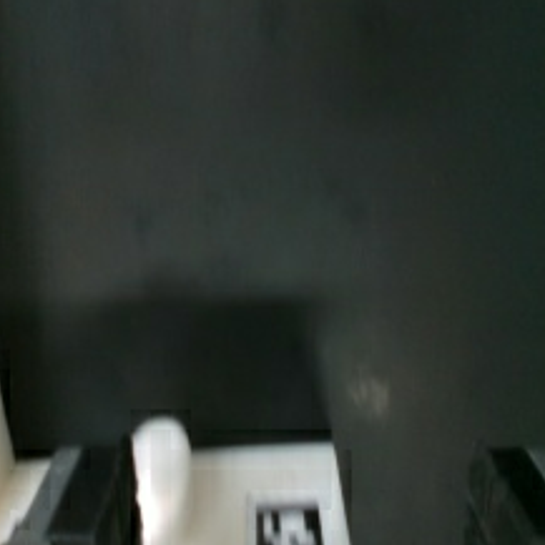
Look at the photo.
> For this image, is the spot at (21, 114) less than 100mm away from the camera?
no
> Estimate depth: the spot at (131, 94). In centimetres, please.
Estimated at 11.9cm.
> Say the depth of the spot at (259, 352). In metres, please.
0.139m or so.
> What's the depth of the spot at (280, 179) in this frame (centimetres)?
I'd estimate 12.6cm.
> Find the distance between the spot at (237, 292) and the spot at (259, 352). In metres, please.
Straight line: 0.015m.
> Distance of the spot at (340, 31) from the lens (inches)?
Looks like 4.6in.
